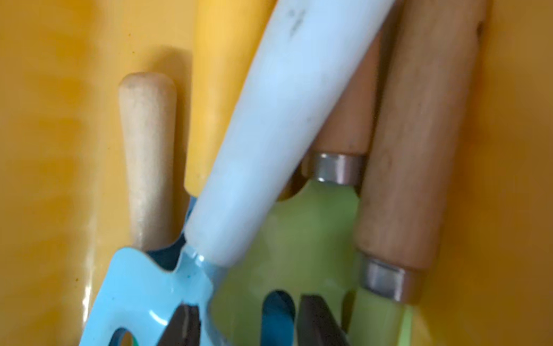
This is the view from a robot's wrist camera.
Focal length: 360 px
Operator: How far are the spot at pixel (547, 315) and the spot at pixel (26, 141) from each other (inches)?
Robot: 5.9 in
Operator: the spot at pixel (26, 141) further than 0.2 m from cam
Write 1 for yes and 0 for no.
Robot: 0
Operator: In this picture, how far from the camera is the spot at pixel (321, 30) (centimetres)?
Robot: 7.5 cm
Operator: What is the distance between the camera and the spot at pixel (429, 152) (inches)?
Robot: 4.1 in
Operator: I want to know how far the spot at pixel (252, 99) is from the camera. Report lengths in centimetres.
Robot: 8.4 cm
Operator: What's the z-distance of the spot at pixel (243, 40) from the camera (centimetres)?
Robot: 9.2 cm
